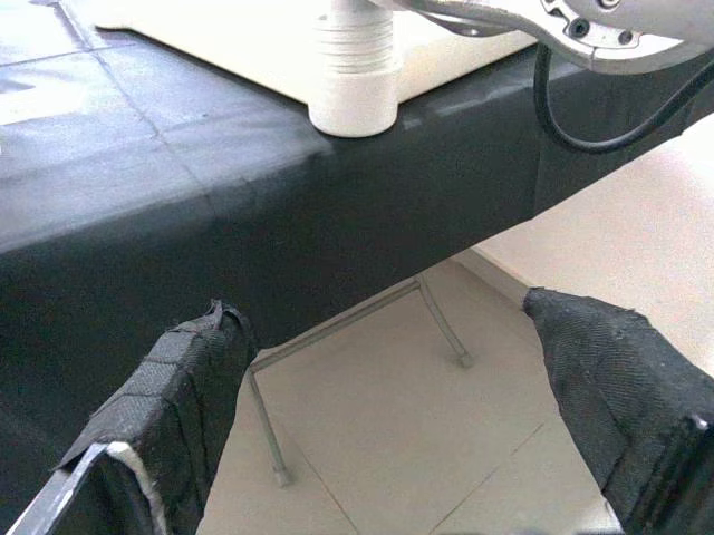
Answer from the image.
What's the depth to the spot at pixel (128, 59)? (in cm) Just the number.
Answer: 36.4
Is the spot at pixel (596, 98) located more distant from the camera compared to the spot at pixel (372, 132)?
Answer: Yep
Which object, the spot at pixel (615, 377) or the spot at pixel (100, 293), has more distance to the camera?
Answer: spot at pixel (100, 293)
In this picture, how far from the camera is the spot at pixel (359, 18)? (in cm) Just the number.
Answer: 21.9
